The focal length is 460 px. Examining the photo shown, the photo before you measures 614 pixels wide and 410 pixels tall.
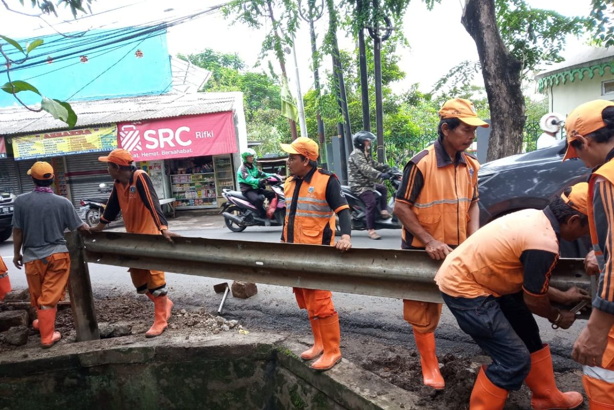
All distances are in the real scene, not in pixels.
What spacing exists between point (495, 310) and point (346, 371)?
1.07 m

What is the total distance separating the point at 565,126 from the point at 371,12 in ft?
24.9

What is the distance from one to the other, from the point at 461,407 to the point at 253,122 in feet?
89.9

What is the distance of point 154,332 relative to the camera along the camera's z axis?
3816 millimetres

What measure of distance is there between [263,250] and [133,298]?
2755mm

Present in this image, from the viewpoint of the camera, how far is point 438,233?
2.79 meters

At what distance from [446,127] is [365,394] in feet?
5.27

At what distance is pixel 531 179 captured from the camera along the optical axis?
4.38 meters

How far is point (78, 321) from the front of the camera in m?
3.74

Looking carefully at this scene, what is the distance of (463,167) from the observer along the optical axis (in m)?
2.86

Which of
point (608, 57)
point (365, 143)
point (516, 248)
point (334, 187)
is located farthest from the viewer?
point (608, 57)

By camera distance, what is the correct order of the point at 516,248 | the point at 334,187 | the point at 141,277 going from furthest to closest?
the point at 141,277
the point at 334,187
the point at 516,248

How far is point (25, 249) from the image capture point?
155 inches

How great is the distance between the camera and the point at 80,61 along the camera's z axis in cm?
1705

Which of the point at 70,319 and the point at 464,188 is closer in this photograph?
the point at 464,188

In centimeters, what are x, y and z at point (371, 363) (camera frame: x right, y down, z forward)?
(43, 105, 306)

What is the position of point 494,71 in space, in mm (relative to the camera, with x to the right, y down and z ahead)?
(3190, -2267, 7824)

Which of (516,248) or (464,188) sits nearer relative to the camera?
(516,248)

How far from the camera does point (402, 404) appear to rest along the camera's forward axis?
237 centimetres

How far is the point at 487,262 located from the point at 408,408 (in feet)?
2.87

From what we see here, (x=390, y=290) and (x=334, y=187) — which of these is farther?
(x=334, y=187)

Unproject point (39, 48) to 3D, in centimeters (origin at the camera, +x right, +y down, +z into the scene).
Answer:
(-1001, -584, 1719)

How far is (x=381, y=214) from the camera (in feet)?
25.1
